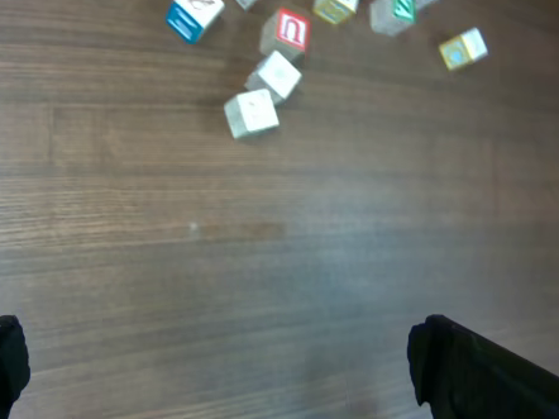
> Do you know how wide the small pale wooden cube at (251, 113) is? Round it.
Roughly 4 centimeters
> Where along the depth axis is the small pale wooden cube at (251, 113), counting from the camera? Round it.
Roughly 33 centimeters
